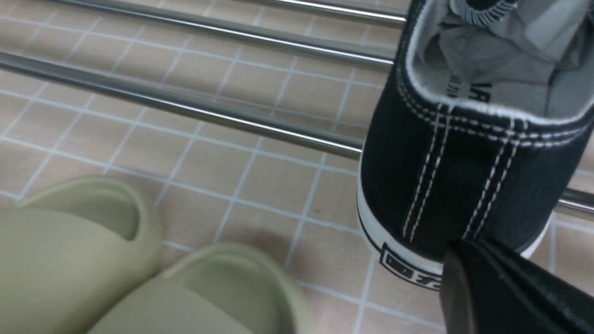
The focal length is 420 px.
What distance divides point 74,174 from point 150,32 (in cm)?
15.3

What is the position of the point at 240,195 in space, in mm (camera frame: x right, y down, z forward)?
(-43, 14, 276)

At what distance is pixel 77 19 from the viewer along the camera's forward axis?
40.1 centimetres

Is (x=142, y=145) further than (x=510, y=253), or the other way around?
(x=142, y=145)

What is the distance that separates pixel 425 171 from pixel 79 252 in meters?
0.178

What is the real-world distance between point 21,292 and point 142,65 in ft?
0.742

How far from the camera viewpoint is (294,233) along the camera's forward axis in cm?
25.9

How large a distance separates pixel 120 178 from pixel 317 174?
0.136m

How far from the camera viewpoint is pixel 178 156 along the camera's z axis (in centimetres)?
29.8

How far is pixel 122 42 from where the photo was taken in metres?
0.376

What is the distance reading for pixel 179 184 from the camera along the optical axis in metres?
0.285

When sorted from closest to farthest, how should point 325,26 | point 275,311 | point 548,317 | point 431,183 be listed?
point 548,317 → point 431,183 → point 275,311 → point 325,26

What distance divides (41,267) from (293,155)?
0.159 metres

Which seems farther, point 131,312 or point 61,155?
point 61,155

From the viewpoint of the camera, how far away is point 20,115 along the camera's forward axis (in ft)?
1.103

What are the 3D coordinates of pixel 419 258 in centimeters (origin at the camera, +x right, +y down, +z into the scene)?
(3.5, 2.6, 13.0)

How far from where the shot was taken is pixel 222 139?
305mm

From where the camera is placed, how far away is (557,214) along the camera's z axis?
0.252 m

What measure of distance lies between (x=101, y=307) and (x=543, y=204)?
194 mm

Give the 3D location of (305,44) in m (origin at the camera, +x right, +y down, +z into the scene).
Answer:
(0.000, -0.108, 0.348)

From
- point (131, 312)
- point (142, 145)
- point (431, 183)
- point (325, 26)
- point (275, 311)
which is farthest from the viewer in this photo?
point (325, 26)

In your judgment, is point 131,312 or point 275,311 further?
point 275,311

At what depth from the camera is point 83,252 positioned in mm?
210
